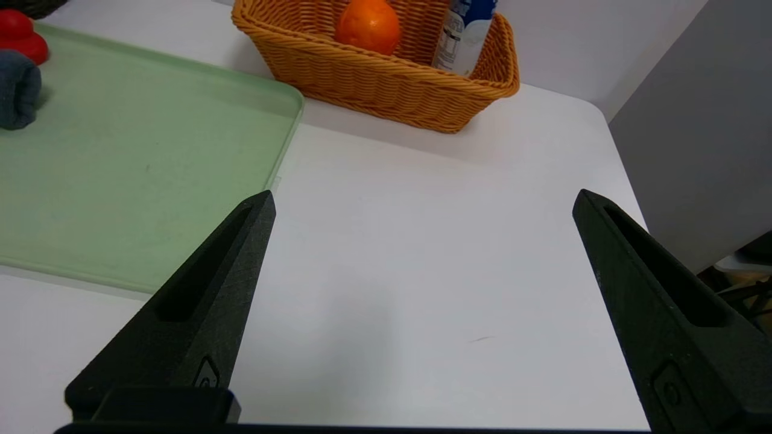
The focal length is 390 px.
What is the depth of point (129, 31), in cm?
45.8
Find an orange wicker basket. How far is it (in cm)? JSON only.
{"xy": [389, 86], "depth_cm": 40.2}
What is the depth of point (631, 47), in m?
0.526
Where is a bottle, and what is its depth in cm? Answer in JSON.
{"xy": [459, 52], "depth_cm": 42.4}
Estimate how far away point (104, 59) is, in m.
0.414
